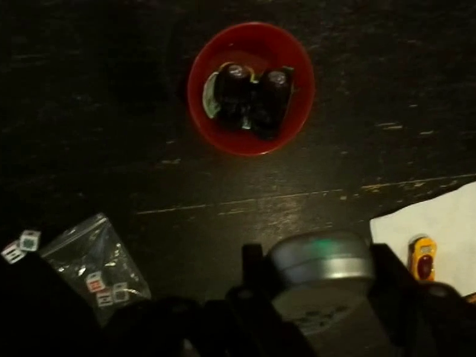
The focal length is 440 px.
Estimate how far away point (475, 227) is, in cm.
56.2
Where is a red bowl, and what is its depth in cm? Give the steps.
Position in the image: (254, 44)
Edge pixels: (230, 151), (272, 25)
Apparent size = sqrt((272 - 230)^2 + (151 - 25)^2) = 133 px
Physical size ≈ 12.0 cm
Distance from the camera = focal length * physical size / apparent size = 440 * 12.0 / 133 = 39.7 cm
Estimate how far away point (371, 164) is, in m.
0.511
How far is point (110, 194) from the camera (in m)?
0.472
